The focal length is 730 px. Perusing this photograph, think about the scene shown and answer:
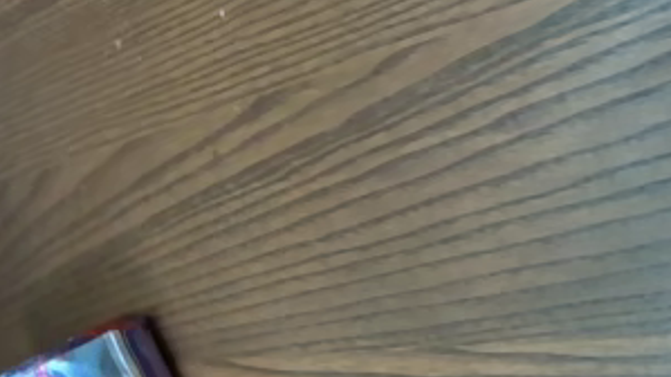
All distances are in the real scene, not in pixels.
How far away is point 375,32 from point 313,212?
0.086 meters

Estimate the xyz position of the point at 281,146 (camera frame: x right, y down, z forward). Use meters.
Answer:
(-0.023, -0.019, 0.326)

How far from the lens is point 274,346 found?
0.358 m

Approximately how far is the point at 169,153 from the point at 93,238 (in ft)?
0.292

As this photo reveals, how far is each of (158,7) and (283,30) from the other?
0.257 ft

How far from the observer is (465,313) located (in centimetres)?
28.6

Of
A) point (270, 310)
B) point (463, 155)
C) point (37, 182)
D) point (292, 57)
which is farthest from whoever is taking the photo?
point (37, 182)

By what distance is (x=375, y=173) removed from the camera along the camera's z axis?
29.8 centimetres

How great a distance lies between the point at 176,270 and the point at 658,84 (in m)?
0.261

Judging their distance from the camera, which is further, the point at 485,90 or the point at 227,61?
the point at 227,61

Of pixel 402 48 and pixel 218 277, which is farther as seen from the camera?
pixel 218 277

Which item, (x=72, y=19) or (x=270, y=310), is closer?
(x=270, y=310)

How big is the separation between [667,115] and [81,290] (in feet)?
1.145

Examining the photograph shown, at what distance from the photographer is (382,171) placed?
296 mm

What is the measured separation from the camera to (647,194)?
231 millimetres

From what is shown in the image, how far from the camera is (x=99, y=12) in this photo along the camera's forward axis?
382mm

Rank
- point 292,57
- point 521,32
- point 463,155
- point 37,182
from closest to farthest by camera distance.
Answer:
point 521,32 → point 463,155 → point 292,57 → point 37,182

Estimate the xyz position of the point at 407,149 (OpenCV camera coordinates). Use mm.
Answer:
(29, -16, 286)

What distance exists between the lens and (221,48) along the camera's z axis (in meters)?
0.336

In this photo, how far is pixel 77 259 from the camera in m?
0.443

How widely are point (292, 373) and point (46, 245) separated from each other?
194 millimetres

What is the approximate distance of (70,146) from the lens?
0.423m

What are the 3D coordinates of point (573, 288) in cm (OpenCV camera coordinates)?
(8.6, 3.6, 25.6)
